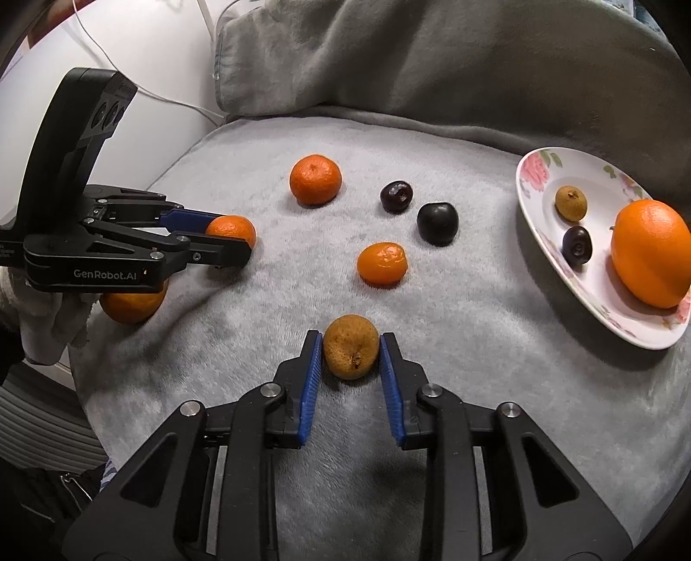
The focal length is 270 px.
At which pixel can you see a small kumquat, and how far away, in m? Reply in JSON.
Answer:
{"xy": [381, 263], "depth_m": 0.140}

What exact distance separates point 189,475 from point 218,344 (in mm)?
110

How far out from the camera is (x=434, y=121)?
247 millimetres

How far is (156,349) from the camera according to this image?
0.149 metres

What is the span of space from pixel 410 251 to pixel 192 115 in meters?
0.449

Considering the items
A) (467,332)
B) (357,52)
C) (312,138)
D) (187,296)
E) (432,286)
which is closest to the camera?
(467,332)

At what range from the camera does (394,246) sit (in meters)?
0.144

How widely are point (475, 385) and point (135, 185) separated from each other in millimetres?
494

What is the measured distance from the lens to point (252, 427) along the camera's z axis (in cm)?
6.0

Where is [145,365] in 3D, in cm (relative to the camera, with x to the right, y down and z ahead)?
(-14.5, 6.7, 14.2)

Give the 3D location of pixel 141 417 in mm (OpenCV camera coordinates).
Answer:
(-139, 97, 118)

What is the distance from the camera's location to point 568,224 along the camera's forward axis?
140 millimetres

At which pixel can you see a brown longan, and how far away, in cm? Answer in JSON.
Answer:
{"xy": [351, 352], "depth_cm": 10.9}

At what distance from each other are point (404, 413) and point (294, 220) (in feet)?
0.527

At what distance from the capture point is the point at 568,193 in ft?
0.432

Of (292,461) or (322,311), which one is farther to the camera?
(322,311)

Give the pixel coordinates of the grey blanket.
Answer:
[454,388]

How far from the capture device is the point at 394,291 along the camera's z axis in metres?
0.146

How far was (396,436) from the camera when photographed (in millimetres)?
71

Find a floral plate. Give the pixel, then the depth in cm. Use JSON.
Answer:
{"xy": [534, 173], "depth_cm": 14.8}

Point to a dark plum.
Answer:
(577, 243)

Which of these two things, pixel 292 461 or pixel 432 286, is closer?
pixel 292 461
